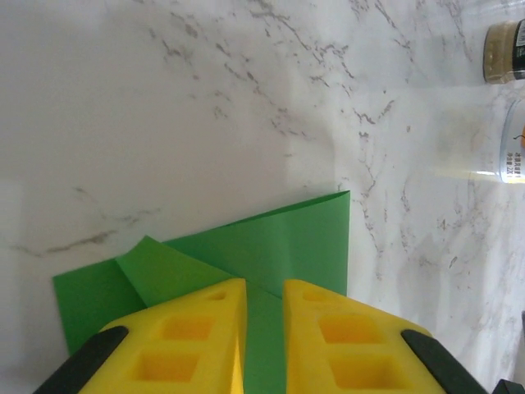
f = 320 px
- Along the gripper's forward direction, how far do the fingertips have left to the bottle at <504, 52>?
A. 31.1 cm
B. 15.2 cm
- B
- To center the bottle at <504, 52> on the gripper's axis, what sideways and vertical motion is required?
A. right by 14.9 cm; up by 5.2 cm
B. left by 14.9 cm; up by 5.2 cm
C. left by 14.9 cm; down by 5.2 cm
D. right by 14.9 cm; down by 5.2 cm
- A
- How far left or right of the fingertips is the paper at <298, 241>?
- Right by 1.1 cm
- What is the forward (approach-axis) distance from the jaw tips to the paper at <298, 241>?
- 1.8 cm
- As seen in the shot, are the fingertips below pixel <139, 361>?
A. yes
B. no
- B
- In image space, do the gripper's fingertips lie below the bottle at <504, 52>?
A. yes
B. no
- A
